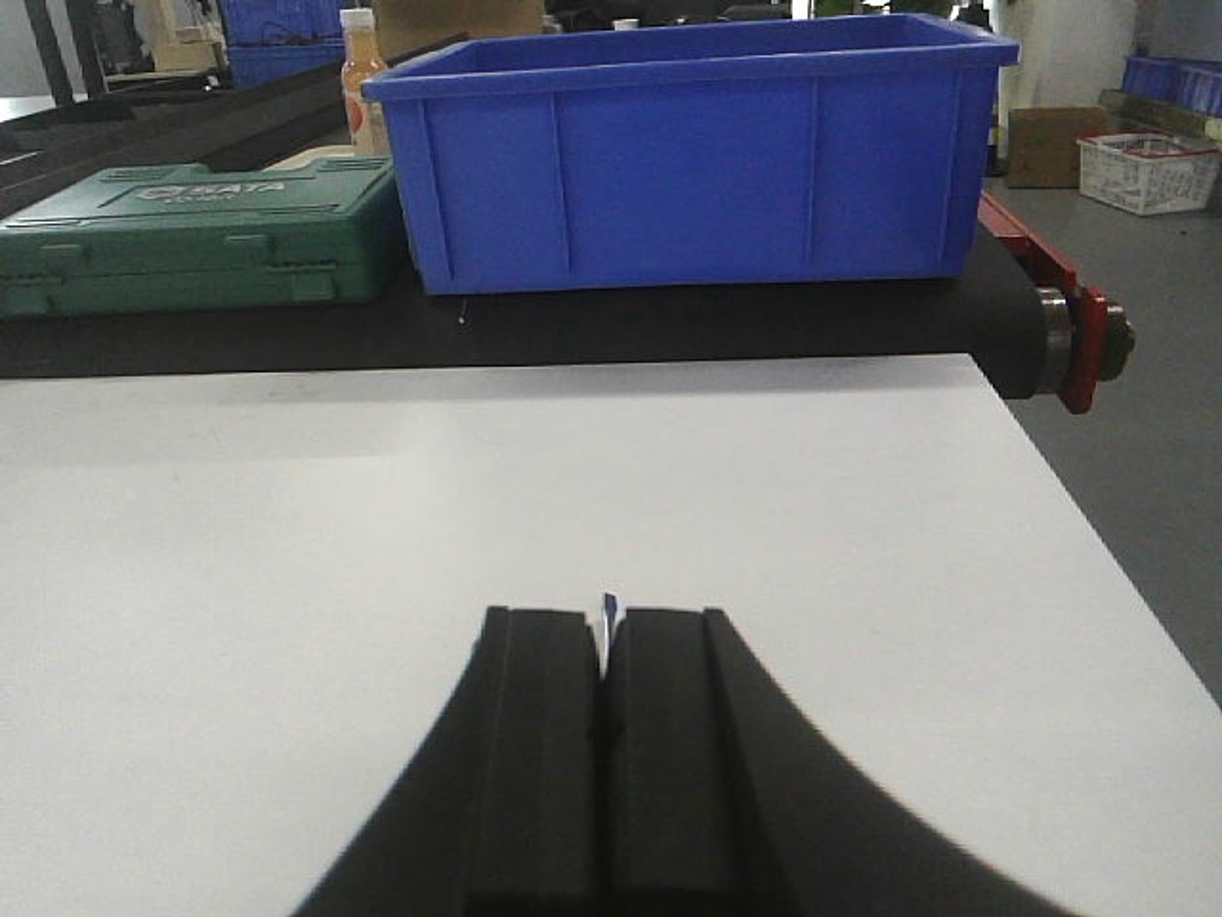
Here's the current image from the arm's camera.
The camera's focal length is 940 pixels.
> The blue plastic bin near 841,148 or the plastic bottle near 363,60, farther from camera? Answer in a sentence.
The farther one is the plastic bottle.
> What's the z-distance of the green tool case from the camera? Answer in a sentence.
It's roughly 76.4 cm from the lens.
